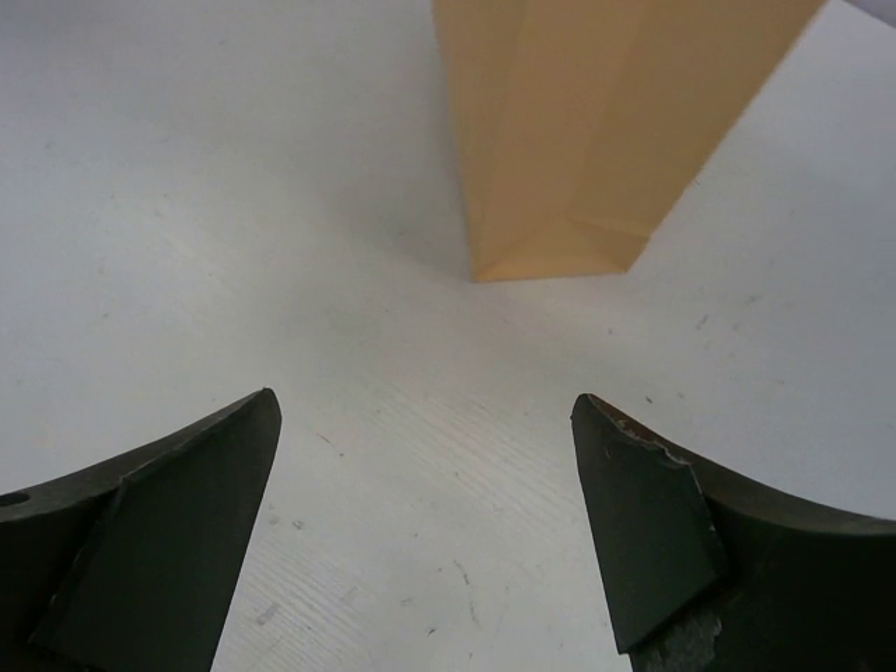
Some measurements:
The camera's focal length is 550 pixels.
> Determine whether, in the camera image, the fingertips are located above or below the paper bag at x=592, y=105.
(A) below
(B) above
A
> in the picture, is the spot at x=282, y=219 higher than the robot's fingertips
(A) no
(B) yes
B
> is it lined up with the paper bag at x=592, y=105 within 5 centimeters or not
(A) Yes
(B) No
B
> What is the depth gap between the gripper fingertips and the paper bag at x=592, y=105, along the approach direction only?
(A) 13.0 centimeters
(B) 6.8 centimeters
A
